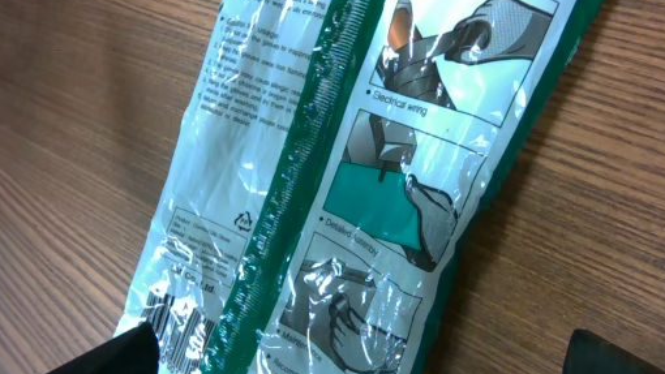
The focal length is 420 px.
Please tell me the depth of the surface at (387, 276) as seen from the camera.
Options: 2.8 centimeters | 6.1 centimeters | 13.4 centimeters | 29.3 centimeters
13.4 centimeters
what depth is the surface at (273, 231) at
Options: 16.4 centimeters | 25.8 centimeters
16.4 centimeters
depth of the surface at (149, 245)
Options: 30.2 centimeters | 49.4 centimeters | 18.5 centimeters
18.5 centimeters
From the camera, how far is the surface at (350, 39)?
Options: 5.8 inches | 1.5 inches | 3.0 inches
5.8 inches
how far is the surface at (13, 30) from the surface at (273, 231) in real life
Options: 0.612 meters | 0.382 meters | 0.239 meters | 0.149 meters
0.239 meters
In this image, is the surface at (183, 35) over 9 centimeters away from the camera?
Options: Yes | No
Yes
